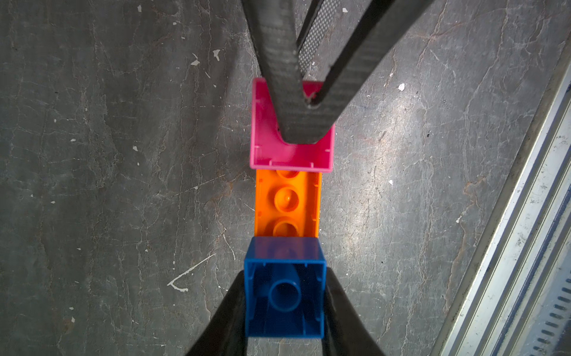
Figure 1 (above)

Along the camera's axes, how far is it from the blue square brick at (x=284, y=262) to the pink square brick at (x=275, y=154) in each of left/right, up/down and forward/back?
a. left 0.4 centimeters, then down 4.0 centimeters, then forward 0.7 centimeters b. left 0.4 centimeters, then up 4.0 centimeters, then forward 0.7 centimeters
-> b.
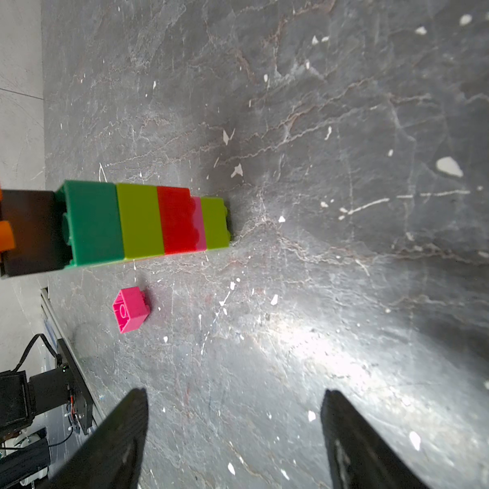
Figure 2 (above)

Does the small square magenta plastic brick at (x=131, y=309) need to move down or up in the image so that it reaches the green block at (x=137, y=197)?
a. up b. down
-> a.
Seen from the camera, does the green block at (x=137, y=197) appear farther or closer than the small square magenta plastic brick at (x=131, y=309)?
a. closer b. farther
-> a.
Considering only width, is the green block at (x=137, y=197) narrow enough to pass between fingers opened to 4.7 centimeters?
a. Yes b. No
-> a.
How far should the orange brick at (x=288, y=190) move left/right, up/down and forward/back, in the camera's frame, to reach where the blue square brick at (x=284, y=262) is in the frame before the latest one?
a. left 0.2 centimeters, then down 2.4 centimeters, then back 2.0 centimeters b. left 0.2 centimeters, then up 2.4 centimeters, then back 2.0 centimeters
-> a.
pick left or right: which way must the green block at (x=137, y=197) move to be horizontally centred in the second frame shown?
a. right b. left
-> a.
